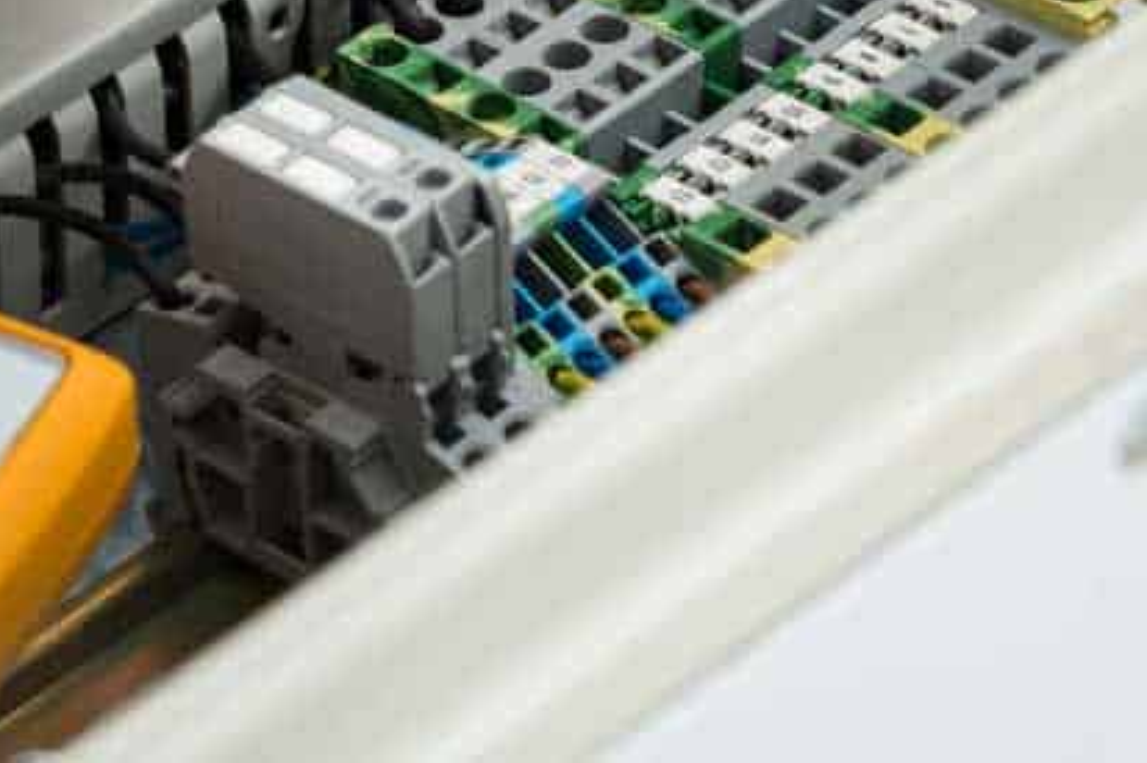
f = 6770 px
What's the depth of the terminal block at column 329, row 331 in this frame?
Depth: 112.2 cm.
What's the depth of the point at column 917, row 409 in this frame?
Depth: 101.8 cm.
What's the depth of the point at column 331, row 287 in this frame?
Depth: 111.5 cm.
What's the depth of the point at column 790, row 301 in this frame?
Depth: 102.3 cm.
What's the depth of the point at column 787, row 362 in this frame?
Depth: 101.8 cm.
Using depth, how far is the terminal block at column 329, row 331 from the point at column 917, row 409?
13.1 cm
